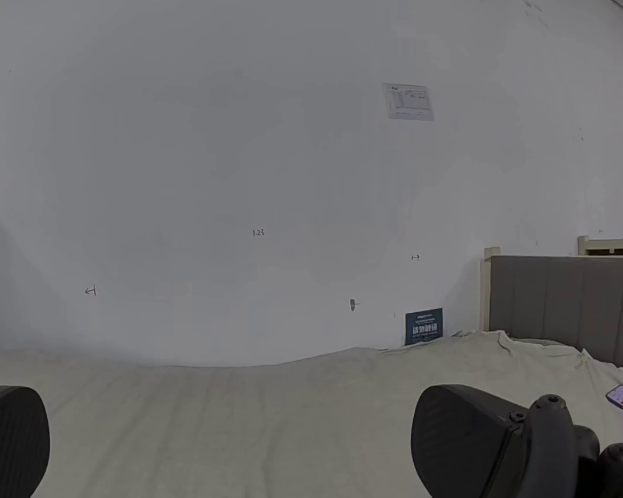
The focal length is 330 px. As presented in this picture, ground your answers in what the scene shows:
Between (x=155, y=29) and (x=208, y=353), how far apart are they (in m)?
1.324

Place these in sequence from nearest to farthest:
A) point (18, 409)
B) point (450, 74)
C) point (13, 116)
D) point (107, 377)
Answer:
point (18, 409), point (107, 377), point (13, 116), point (450, 74)

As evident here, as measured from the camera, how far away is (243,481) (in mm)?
468

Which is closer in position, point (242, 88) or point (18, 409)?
point (18, 409)

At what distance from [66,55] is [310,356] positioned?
5.323 ft

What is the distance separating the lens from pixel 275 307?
1.165m

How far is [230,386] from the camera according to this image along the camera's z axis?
0.885 m

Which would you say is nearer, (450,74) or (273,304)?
(273,304)

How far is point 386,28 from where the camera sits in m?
1.265

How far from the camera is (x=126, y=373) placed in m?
0.905

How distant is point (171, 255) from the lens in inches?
42.87

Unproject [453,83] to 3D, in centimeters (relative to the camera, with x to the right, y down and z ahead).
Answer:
(69.2, -72.6, 133.3)

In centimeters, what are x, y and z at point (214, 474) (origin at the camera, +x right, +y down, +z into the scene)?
(-14.4, 40.1, 48.0)

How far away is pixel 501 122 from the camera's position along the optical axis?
1.389m

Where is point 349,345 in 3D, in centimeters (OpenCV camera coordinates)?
(15.4, 35.9, 122.3)

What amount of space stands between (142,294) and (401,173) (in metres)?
1.085

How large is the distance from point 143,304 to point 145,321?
0.202ft

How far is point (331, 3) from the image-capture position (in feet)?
3.975

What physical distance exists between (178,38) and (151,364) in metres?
1.301

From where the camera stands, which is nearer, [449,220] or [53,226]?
[53,226]

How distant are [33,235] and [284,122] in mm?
1093

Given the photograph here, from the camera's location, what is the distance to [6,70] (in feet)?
2.947

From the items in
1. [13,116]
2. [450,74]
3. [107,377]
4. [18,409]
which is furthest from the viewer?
[450,74]
